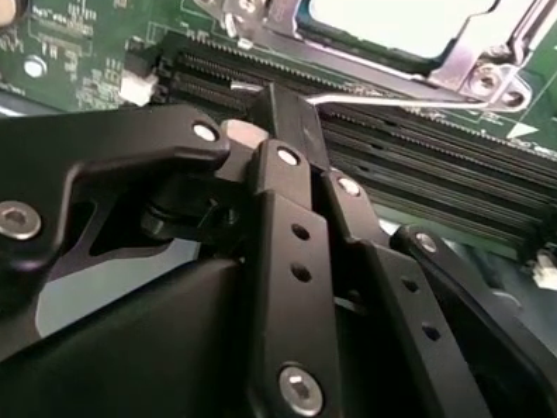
1. Which is closer to where the photo was taken from, the point at (x=245, y=221) or the point at (x=384, y=165)?
[a] the point at (x=245, y=221)
[b] the point at (x=384, y=165)
a
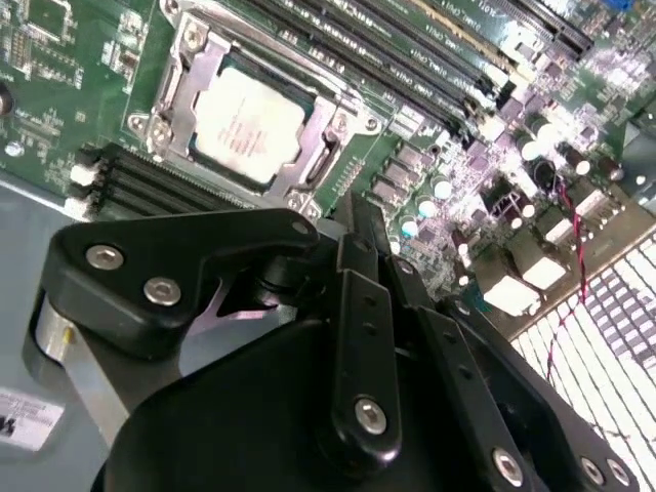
2. Which is closer to where the photo was taken from, the point at (x=176, y=387) or the point at (x=433, y=166)?
[a] the point at (x=433, y=166)
[b] the point at (x=176, y=387)
b
